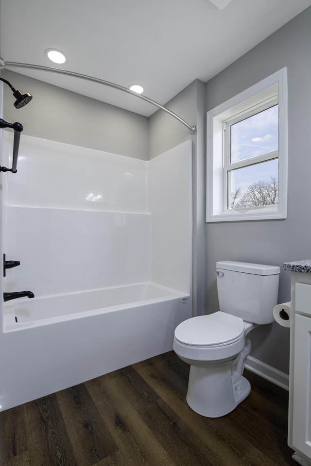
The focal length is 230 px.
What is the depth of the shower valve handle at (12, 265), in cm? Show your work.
Edge pixels: (4, 253), (4, 276)
Real size ≈ 16.3 cm
Apparent size = 276 - 253 = 23 px
Depth = focal length * real size / apparent size = 230 * 16.3 / 23 = 163.0 cm
